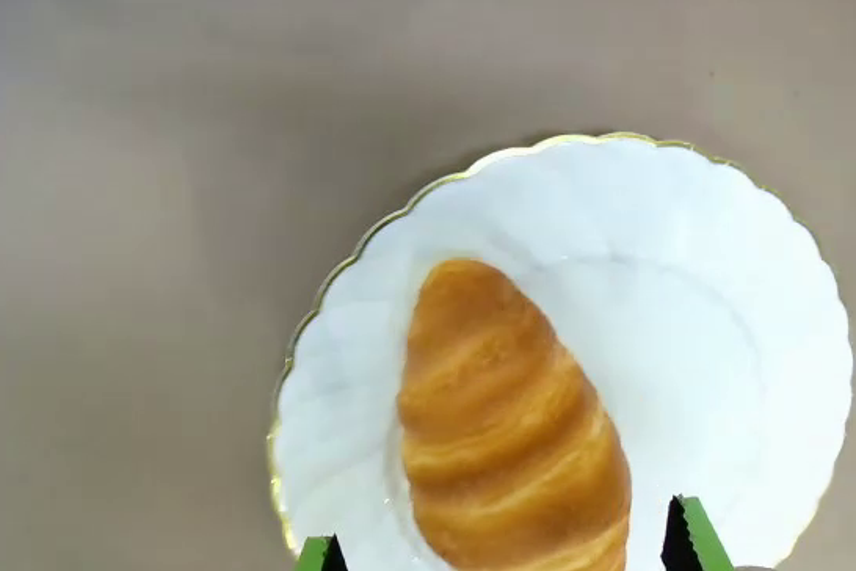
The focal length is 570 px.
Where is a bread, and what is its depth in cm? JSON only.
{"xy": [507, 440], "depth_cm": 15.0}
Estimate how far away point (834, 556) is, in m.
0.251
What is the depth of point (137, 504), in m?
0.195
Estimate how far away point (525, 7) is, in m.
0.144
